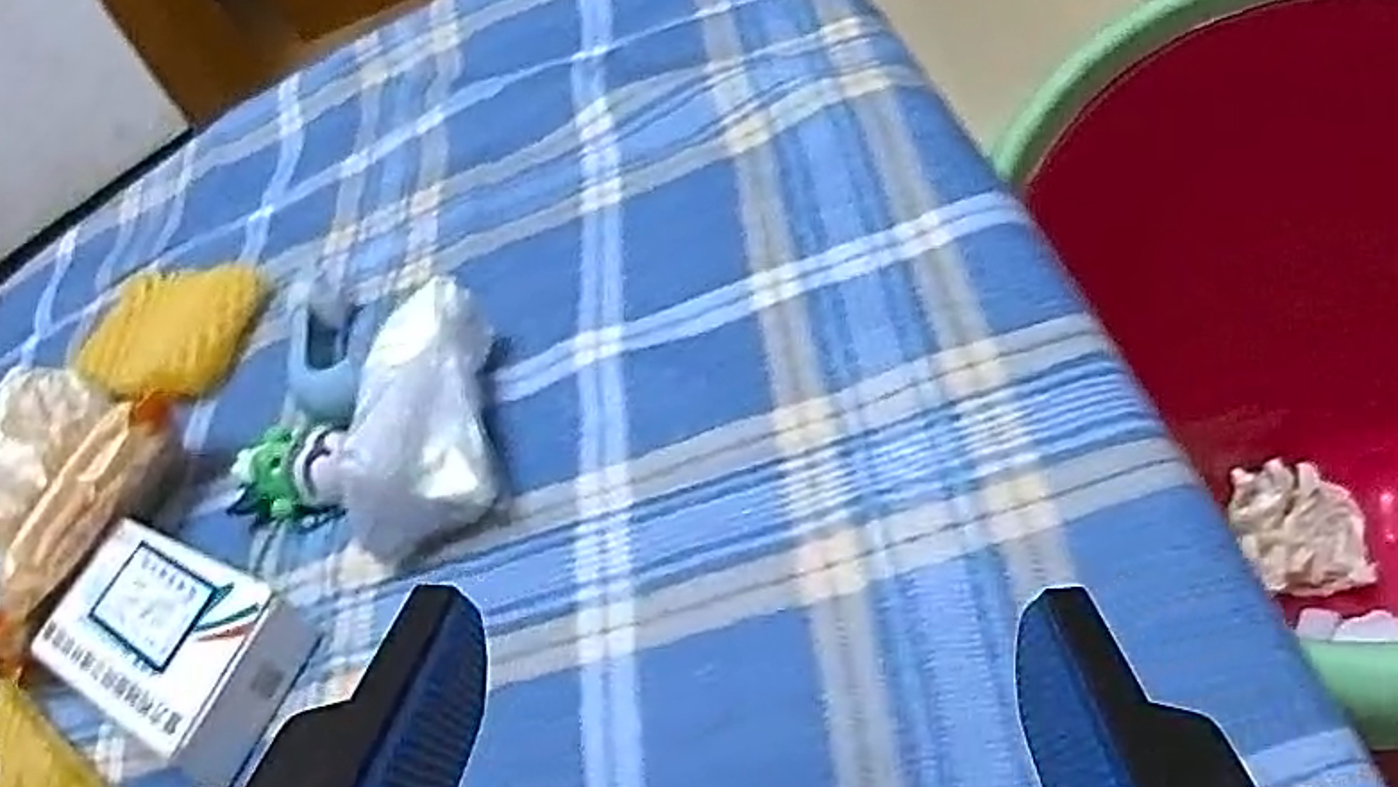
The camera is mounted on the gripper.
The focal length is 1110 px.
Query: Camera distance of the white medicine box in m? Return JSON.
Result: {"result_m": 0.233}
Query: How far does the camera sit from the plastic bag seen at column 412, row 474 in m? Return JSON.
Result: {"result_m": 0.239}
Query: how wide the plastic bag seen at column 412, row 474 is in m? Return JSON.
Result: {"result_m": 0.032}
